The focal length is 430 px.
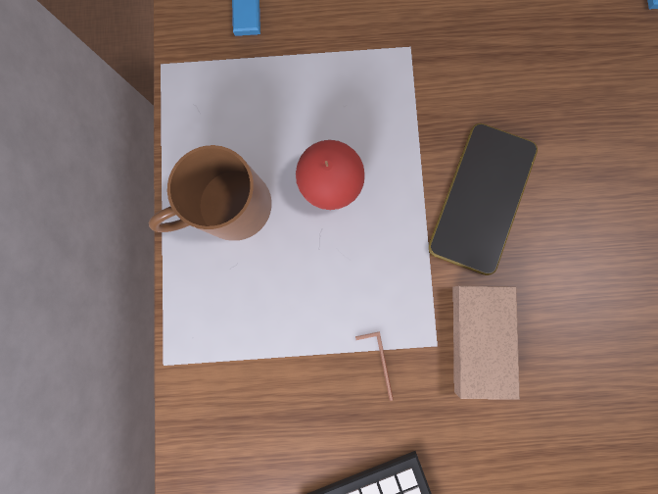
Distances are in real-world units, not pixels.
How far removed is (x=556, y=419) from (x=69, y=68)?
103.0cm

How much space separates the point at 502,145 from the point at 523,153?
24mm

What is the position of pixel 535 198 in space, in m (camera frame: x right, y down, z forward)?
(0.230, -0.054, 0.455)

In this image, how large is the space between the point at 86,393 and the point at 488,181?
850mm

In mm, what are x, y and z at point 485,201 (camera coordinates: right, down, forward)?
(171, -50, 451)

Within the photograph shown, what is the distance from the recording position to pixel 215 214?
0.483 metres

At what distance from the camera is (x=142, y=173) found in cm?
114.4

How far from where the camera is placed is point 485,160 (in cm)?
45.7

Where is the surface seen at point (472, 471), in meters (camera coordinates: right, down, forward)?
(0.148, 0.232, 0.427)

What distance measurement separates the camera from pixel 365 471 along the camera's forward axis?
0.432m

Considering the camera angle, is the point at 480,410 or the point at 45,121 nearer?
the point at 480,410

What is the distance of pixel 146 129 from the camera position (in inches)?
46.45

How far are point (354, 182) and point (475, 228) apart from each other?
5.59 inches

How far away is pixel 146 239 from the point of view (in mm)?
1141

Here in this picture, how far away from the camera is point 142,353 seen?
1086mm

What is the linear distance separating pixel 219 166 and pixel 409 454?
1.181 ft

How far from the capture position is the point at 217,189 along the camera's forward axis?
1.594ft

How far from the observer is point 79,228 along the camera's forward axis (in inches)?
35.04

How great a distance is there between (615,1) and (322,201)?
42.5 centimetres

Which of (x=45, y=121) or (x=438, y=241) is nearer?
(x=438, y=241)
